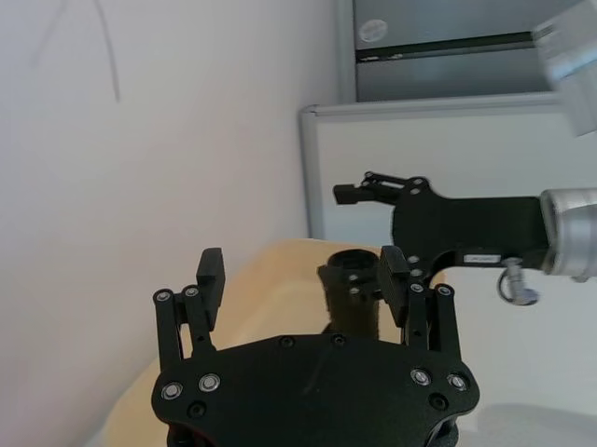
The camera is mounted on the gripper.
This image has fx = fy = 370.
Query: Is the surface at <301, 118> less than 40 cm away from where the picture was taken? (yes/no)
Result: no
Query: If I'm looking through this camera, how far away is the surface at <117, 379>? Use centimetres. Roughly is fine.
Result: 40 cm
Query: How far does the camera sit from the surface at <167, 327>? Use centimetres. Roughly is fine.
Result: 15 cm
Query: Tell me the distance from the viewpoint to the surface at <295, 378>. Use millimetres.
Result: 113 mm
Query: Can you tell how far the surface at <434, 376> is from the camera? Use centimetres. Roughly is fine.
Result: 11 cm
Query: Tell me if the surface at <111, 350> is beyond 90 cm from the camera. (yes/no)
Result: no
